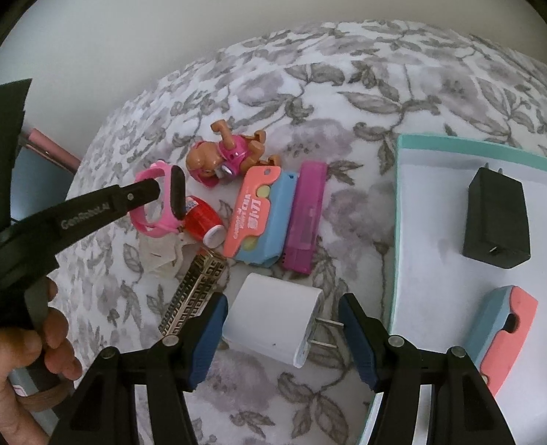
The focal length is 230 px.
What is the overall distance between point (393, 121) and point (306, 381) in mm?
202

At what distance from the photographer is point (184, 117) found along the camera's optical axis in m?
0.28

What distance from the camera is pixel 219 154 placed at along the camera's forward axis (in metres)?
0.18

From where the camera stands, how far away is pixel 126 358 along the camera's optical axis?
0.196 feet

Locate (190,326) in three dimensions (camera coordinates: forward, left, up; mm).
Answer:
(80, 34, -41)

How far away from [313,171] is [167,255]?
0.428 feet

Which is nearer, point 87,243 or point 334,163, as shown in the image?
point 334,163

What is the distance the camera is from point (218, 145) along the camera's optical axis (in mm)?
174

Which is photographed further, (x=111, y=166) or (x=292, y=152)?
(x=111, y=166)

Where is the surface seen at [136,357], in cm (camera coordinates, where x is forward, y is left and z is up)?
(6.1, 5.1, -4.8)

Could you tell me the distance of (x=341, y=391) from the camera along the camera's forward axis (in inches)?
4.17

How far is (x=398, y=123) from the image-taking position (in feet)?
0.50

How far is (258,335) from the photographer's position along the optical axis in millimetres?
98

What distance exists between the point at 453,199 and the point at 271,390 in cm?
17.7

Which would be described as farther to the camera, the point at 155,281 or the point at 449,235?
the point at 155,281

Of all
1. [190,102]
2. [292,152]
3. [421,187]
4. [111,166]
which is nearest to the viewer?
[421,187]

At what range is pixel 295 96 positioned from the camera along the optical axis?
0.670ft

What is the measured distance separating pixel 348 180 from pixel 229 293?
0.12m

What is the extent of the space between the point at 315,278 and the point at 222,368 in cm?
9.7

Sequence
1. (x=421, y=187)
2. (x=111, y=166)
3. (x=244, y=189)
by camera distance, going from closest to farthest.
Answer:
(x=421, y=187), (x=244, y=189), (x=111, y=166)

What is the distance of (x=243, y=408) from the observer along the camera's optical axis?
12.3 cm

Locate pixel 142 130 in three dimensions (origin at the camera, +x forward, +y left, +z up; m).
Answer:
(0.345, 0.242, 0.174)

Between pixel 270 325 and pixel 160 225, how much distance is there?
95mm
